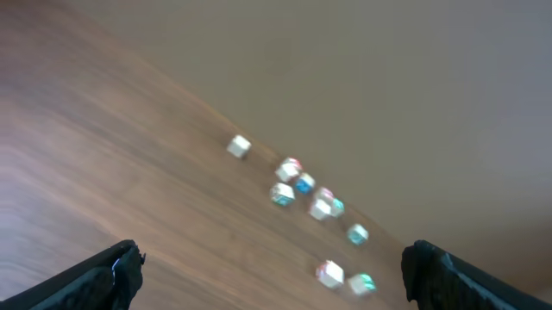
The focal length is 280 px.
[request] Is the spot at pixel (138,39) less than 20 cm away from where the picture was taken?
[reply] No
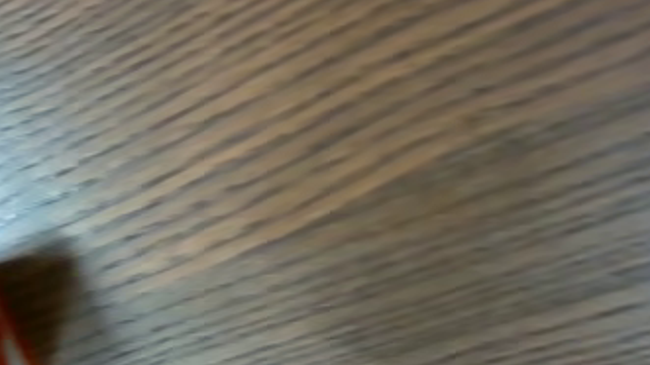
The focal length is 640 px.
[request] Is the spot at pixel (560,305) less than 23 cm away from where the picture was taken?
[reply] Yes
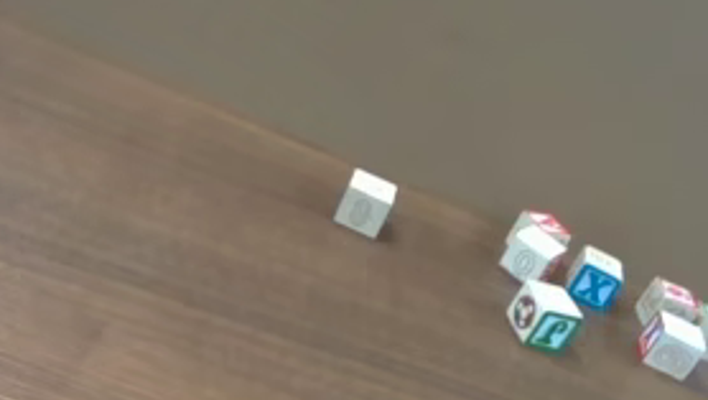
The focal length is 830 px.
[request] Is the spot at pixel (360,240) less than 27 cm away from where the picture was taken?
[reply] No
